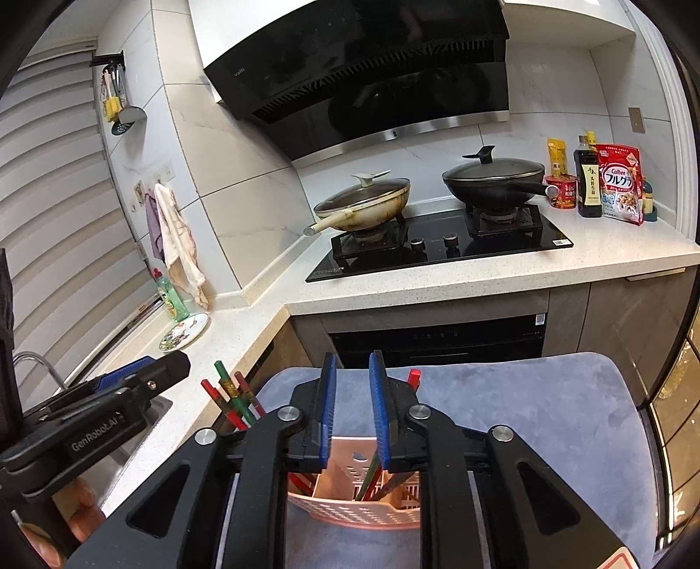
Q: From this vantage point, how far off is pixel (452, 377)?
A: Relative to the camera, pixel (452, 377) sits at a depth of 41.9 cm.
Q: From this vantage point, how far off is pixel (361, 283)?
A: Relative to the camera, pixel (361, 283) sits at a depth of 68.7 cm.
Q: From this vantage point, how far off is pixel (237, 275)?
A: Relative to the camera, pixel (237, 275) sits at a depth of 75.6 cm.
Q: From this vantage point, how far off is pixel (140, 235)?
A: Relative to the camera, pixel (140, 235) sits at a depth of 79.4 cm.
